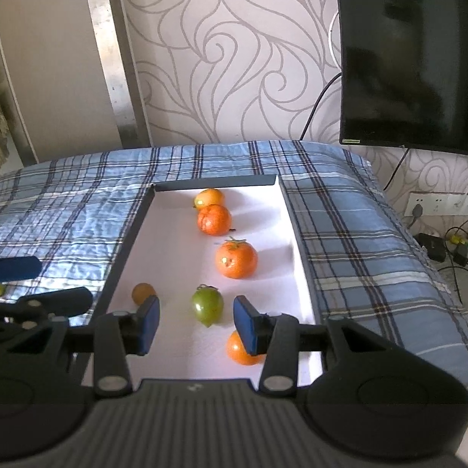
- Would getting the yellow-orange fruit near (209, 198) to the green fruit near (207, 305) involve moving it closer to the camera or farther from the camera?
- Closer.
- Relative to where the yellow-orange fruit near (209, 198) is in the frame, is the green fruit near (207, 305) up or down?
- Down.
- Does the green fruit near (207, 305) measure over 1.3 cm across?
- Yep.
